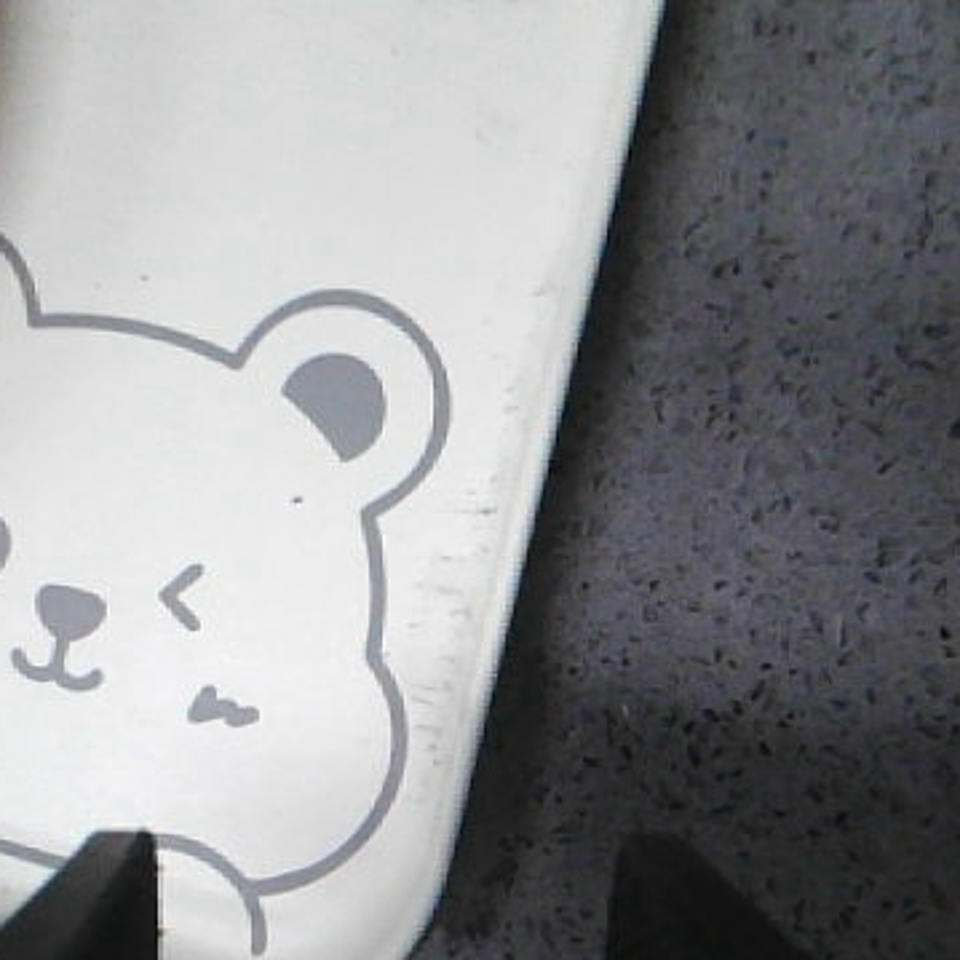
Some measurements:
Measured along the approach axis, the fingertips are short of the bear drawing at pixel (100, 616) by 86mm.
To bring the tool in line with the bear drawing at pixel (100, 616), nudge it left.
